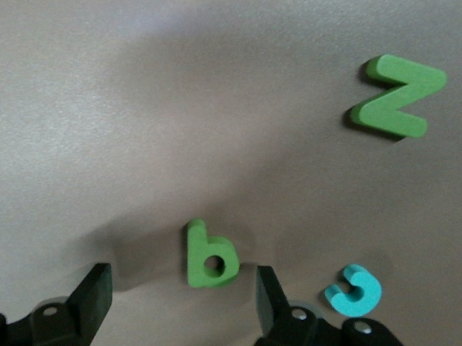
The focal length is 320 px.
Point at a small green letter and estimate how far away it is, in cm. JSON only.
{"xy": [203, 246], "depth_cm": 14.6}
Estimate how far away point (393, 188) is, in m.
0.151
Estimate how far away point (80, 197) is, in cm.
14.5
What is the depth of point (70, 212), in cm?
14.7
